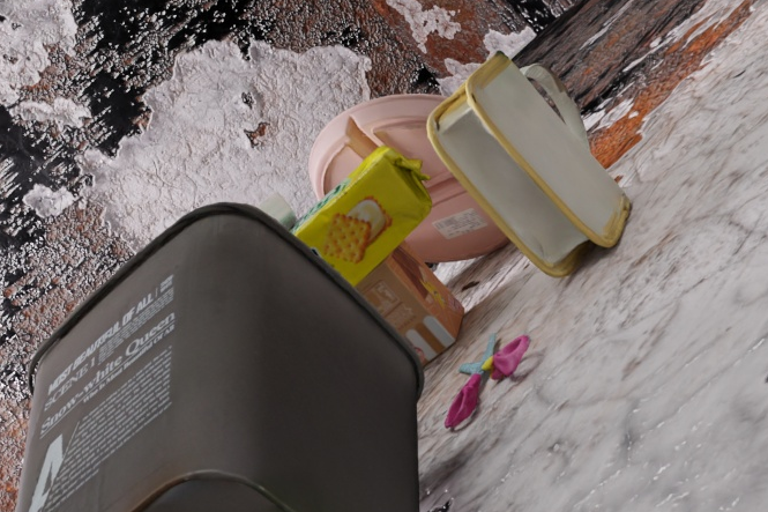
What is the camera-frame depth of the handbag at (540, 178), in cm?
83.6
